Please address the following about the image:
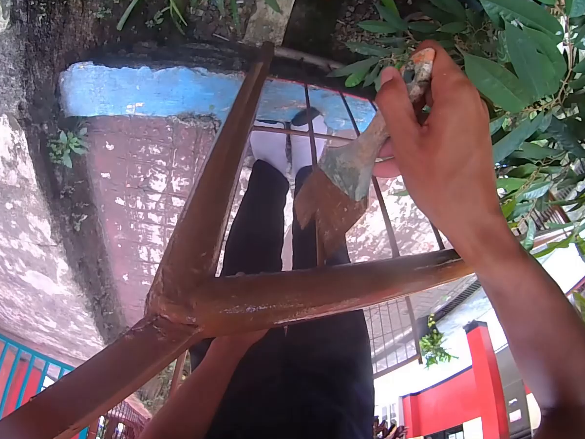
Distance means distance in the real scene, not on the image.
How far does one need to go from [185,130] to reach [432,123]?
2.116ft

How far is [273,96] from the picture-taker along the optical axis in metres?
0.744

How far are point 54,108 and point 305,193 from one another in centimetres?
58.8

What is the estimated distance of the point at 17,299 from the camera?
2.744ft

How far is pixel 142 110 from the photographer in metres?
0.604

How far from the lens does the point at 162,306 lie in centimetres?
17.6

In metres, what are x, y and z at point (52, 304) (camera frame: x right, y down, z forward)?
(-0.893, 0.318, 0.827)

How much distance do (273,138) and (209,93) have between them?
10.48 inches

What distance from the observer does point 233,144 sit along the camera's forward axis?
1.164 feet

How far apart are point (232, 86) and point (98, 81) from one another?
1.048ft

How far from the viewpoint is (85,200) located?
2.343 feet

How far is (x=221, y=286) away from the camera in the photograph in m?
0.201

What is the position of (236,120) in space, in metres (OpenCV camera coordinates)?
(-0.077, -0.139, 0.401)

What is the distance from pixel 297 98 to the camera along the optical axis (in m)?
0.807

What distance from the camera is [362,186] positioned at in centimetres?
23.7

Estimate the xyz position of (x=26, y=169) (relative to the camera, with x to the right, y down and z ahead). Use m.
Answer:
(-0.539, -0.111, 0.427)

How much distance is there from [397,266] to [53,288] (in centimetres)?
103.6
